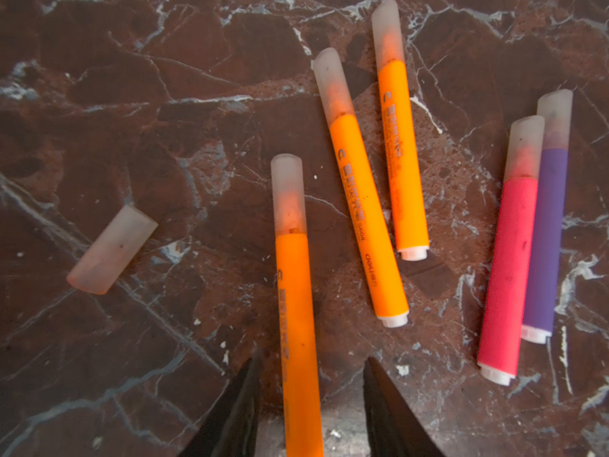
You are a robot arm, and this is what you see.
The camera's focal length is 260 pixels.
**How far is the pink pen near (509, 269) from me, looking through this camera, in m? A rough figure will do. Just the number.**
0.13

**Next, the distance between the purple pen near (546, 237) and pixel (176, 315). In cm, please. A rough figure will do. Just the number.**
19

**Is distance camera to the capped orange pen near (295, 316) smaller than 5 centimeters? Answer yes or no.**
no

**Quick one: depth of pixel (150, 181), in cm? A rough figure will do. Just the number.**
13

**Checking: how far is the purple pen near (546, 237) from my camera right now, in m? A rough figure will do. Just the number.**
0.13

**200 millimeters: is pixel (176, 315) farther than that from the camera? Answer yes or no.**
no

